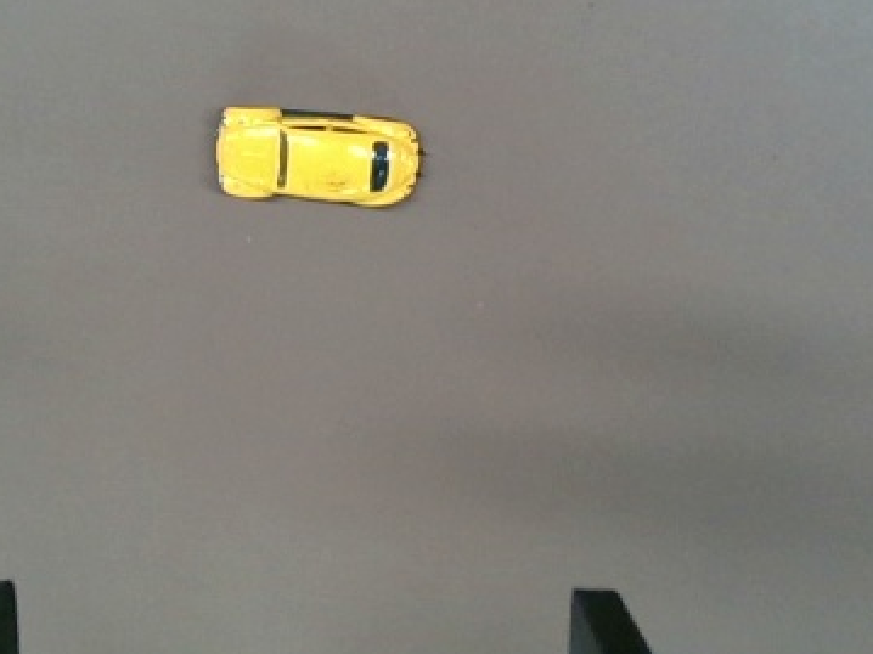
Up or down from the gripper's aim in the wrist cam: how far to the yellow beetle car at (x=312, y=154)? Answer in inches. 3.1 inches up.
